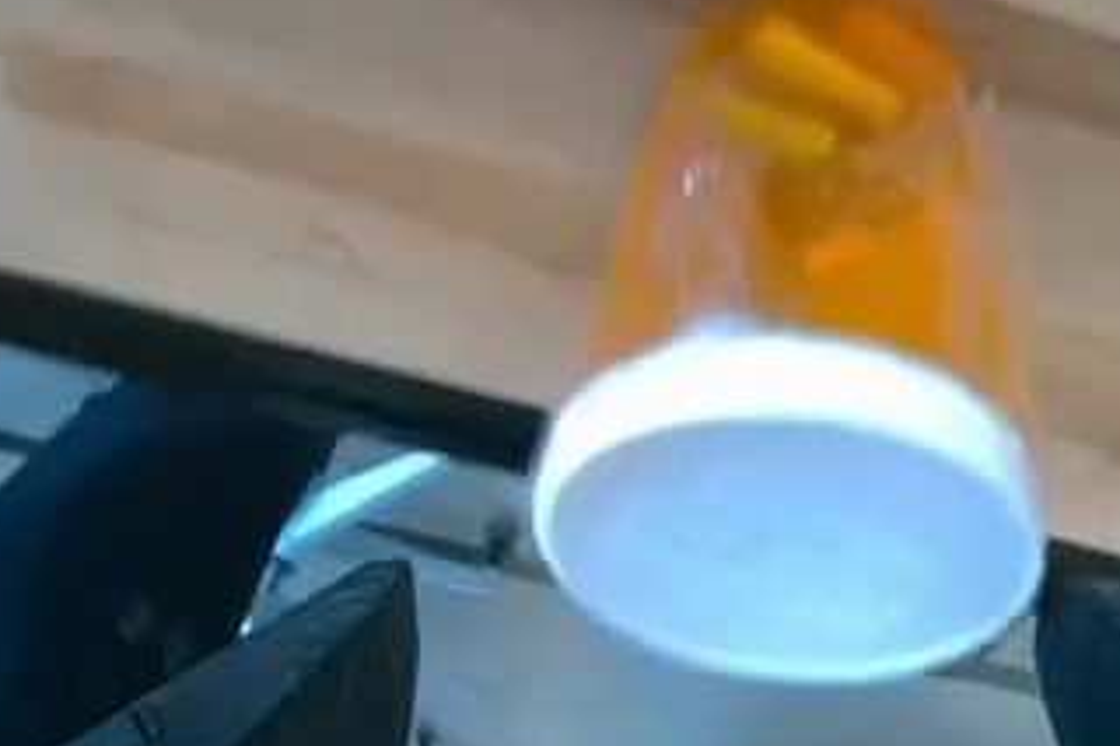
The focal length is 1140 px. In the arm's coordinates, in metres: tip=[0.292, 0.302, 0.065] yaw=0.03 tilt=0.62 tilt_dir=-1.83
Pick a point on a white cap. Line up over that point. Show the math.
White cap: pixel (792, 513)
Where the gripper would land: (745, 600)
Offset right in the picture ≈ 0.002 m
Offset up in the picture ≈ 0.015 m
Picture right, in the arm's axes = (cos(yaw), sin(yaw)) = (cos(0.03), sin(0.03)) = (1.000, 0.030)
Picture up, in the arm's axes = (-sin(yaw), cos(yaw)) = (-0.030, 1.000)
Move = offset right × picture right + offset up × picture up = 0.002 × (1.000, 0.030) + 0.015 × (-0.030, 1.000) = (0.002, 0.015) m
Target = tip + move = (0.292, 0.302) + (0.002, 0.015) = (0.294, 0.317) m
Distance to move = √(0.002² + 0.015²) = 0.015 m
Already lined up (within 0.02 m)? 0.015 < 0.02, so yes
